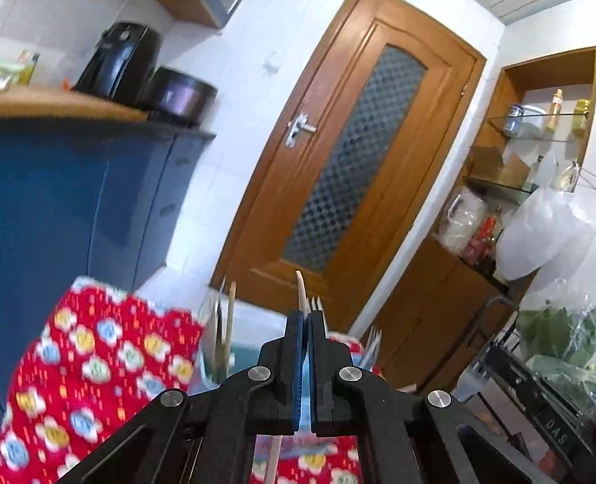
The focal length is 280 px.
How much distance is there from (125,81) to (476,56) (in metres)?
1.740

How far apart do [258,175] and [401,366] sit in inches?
43.24

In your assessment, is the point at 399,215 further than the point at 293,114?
Yes

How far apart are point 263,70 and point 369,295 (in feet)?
4.417

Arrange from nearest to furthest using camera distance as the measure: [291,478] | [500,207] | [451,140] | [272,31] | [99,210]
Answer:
1. [291,478]
2. [99,210]
3. [500,207]
4. [272,31]
5. [451,140]

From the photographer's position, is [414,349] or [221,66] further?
[221,66]

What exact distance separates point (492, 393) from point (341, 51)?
1.508 m

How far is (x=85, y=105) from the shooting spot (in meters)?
0.407

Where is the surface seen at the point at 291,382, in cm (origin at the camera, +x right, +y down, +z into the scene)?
(-0.2, 4.3, 7.9)

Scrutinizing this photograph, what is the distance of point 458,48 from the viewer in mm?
1121

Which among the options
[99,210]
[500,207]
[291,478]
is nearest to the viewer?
[291,478]

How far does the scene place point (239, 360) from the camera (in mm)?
252

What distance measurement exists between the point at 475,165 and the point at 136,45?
1.495 m

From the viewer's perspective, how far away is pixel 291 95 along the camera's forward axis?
48.22 inches

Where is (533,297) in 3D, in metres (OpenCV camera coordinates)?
(0.519, 0.122, 0.454)

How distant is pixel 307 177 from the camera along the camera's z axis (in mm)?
1357

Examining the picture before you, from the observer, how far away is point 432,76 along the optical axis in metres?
1.189

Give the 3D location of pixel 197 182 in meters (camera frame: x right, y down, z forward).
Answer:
(-0.518, -0.305, 1.371)

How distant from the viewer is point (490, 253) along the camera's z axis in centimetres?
95.5

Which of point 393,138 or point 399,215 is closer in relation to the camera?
point 393,138

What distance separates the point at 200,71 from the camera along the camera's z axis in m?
1.187

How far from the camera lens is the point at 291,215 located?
141.7 centimetres

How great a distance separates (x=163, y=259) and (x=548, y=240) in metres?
1.688
